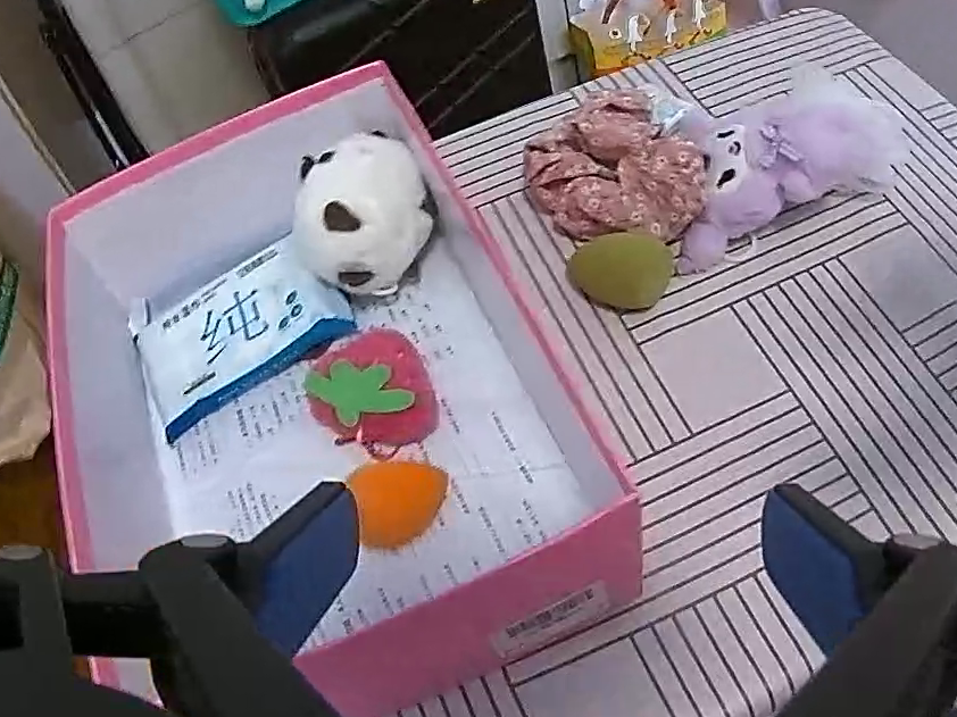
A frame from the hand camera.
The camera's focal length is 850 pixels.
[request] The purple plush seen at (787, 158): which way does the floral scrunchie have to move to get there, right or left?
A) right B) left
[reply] A) right
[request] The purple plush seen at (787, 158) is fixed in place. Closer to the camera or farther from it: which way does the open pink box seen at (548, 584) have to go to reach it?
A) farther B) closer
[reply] A) farther
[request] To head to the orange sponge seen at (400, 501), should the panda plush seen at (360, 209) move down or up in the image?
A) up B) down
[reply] B) down
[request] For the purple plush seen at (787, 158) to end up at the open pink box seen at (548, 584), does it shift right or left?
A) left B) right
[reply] A) left
